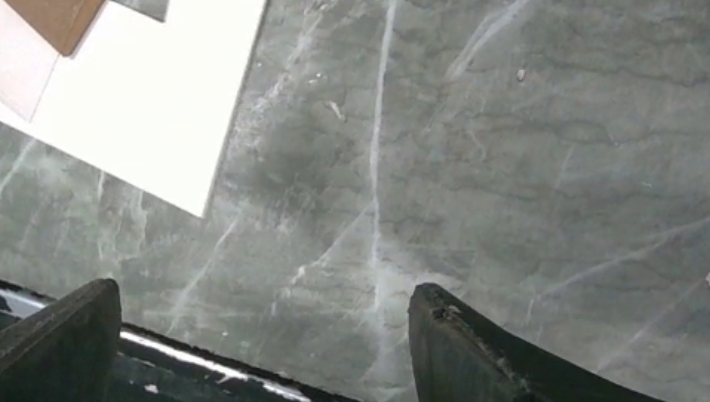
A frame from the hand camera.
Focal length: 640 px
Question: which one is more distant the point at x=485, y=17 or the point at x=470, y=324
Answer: the point at x=485, y=17

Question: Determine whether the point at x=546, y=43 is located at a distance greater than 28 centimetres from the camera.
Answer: no

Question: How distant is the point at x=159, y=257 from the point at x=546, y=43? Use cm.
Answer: 12.6 centimetres

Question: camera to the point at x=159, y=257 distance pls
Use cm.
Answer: 19.7 centimetres

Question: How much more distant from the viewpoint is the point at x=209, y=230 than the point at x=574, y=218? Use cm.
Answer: 2.6 centimetres

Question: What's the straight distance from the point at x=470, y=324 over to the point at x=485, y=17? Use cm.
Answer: 7.4 centimetres

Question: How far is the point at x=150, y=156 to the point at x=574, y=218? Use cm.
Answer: 11.7 centimetres

